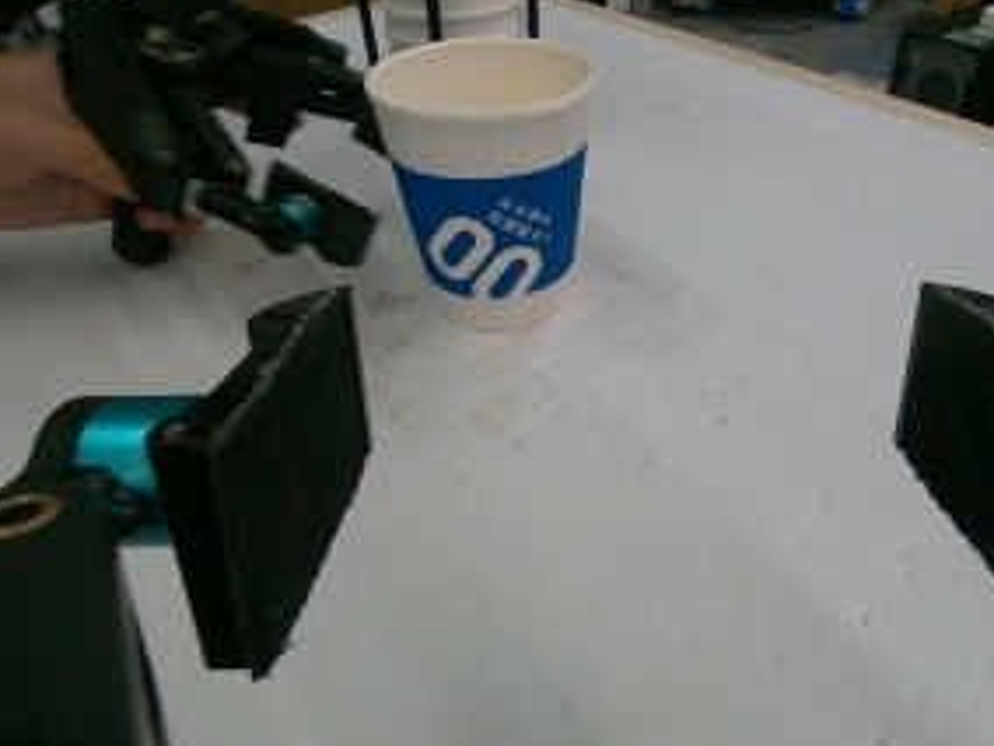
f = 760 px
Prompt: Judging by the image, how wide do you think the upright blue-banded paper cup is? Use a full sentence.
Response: Width-wise, the upright blue-banded paper cup comes in at 2.6 inches.

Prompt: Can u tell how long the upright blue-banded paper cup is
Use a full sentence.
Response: Based on the photo, the length of the upright blue-banded paper cup is estimated at 4.3 inches.

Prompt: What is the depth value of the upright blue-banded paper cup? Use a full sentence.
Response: Seen from the camera, the upright blue-banded paper cup lies at a depth of 9.9 inches.

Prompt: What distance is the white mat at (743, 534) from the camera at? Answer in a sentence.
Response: The camera's distance to the white mat comes out to 8.8 inches.

